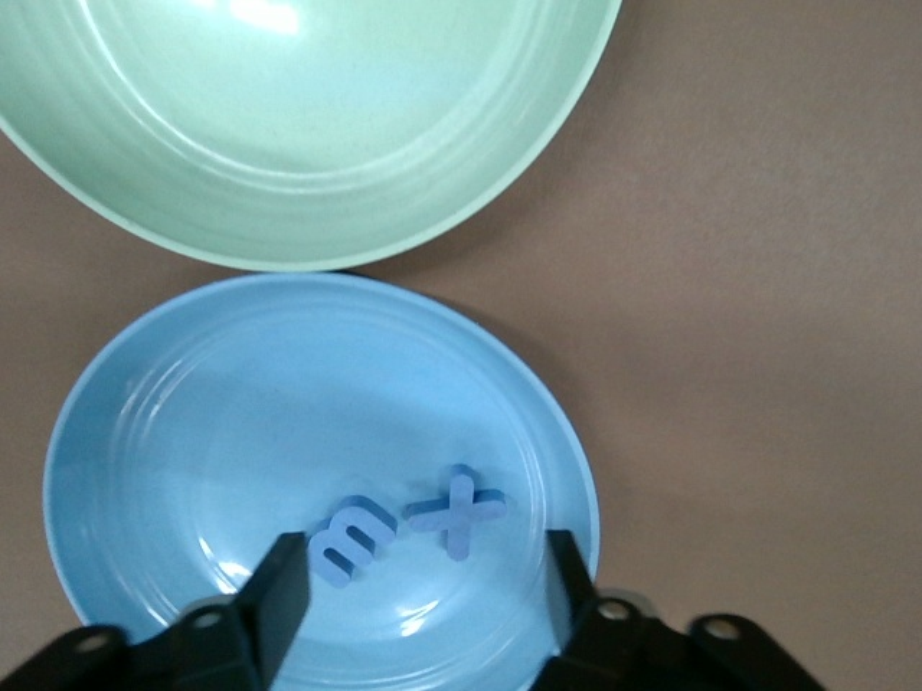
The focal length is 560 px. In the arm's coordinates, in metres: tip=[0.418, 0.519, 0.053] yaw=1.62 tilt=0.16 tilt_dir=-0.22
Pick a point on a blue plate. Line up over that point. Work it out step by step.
Blue plate: pixel (267, 399)
Spot straight below the gripper: (439, 473)
Gap right in the image ~ -0.063 m
Gap up in the image ~ 0.029 m
Image right, in the arm's axes = (cos(yaw), sin(yaw)) = (cos(1.62), sin(1.62)) = (-0.049, 0.999)
Image up, in the arm's axes = (-sin(yaw), cos(yaw)) = (-0.999, -0.049)
Move = gap right * image right + gap up * image up = -0.063 * (-0.049, 0.999) + 0.029 * (-0.999, -0.049) = (-0.026, -0.064) m
New position = tip + move = (0.418, 0.519) + (-0.026, -0.064) = (0.392, 0.455) m
Distance to move = sqrt((-0.026)**2 + (-0.064)**2) = 0.069 m
Lined up before moving (within 0.02 m)? 0.069 >= 0.02, so no
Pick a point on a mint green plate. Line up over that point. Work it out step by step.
Mint green plate: pixel (277, 136)
Spot straight below the gripper: (439, 473)
Gap right in the image ~ -0.051 m
Gap up in the image ~ 0.121 m
Image right, in the arm's axes = (cos(yaw), sin(yaw)) = (cos(1.62), sin(1.62)) = (-0.049, 0.999)
Image up, in the arm's axes = (-sin(yaw), cos(yaw)) = (-0.999, -0.049)
Move = gap right * image right + gap up * image up = -0.051 * (-0.049, 0.999) + 0.121 * (-0.999, -0.049) = (-0.118, -0.057) m
New position = tip + move = (0.418, 0.519) + (-0.118, -0.057) = (0.300, 0.462) m
Distance to move = sqrt((-0.118)**2 + (-0.057)**2) = 0.131 m
Lined up before moving (within 0.02 m)? 0.131 >= 0.02, so no
